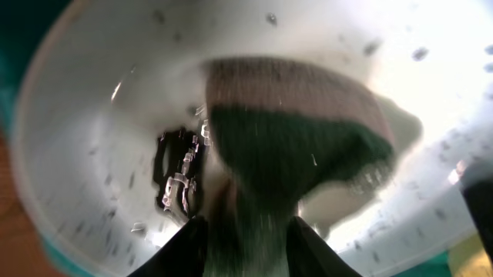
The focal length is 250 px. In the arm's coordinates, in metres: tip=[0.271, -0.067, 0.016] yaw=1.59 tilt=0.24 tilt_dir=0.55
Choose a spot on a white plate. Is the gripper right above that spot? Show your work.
White plate: pixel (112, 88)
Spot straight below the gripper: (244, 227)
Offset right in the picture ≈ -0.037 m
Offset up in the picture ≈ 0.053 m
Picture right, in the arm's axes = (cos(yaw), sin(yaw)) = (cos(1.59), sin(1.59)) = (-0.019, 1.000)
Picture up, in the arm's axes = (-sin(yaw), cos(yaw)) = (-1.000, -0.019)
Move = offset right · picture right + offset up · picture up = -0.037 · (-0.019, 1.000) + 0.053 · (-1.000, -0.019) = (-0.052, -0.038) m
Target = tip + move = (0.271, -0.067) + (-0.052, -0.038) = (0.219, -0.105) m
Length of the move = √((-0.052)² + (-0.038)²) = 0.064 m
Lined up (within 0.02 m)? 0.064 ≥ 0.02, so no
